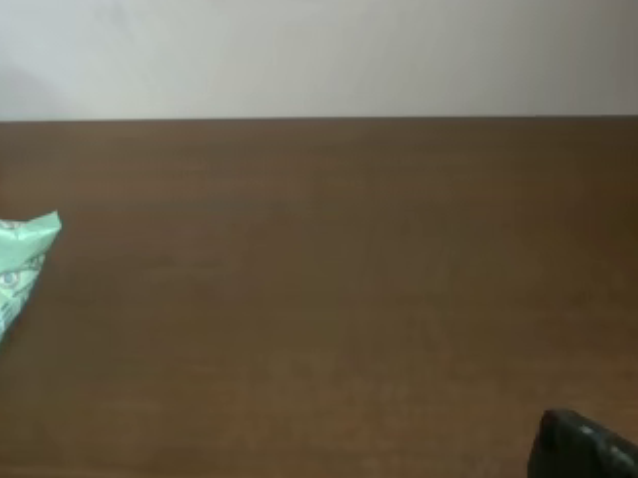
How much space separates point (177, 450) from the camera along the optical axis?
30.1 cm

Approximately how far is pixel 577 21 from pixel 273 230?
357 mm

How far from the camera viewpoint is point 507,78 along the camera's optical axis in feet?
2.115

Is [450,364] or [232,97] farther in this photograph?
[232,97]

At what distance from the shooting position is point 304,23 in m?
0.588

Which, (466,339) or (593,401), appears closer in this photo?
(593,401)

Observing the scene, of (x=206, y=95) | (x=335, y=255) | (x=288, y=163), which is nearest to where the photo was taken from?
(x=335, y=255)

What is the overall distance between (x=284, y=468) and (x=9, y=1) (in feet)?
1.521

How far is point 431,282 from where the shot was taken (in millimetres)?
427

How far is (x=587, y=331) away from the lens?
0.400 metres

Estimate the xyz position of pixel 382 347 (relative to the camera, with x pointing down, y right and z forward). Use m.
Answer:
(0.058, 0.032, 0.373)

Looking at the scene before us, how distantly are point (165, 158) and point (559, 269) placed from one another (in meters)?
0.304

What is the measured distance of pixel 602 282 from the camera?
1.449 ft

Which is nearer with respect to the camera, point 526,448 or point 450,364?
point 526,448

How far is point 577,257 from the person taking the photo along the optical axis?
1.524ft

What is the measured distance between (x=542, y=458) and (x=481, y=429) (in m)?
0.241

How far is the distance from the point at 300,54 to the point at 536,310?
1.033ft

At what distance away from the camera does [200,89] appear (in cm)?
60.6

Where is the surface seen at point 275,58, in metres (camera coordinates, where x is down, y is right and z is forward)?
(-0.165, -0.040, 0.601)

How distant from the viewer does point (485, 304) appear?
0.413 metres

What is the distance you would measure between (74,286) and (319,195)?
199 millimetres

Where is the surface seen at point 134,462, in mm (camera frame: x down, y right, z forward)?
(99, -82, 292)

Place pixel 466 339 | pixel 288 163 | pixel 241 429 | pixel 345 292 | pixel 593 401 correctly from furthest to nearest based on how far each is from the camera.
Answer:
pixel 288 163
pixel 345 292
pixel 466 339
pixel 593 401
pixel 241 429
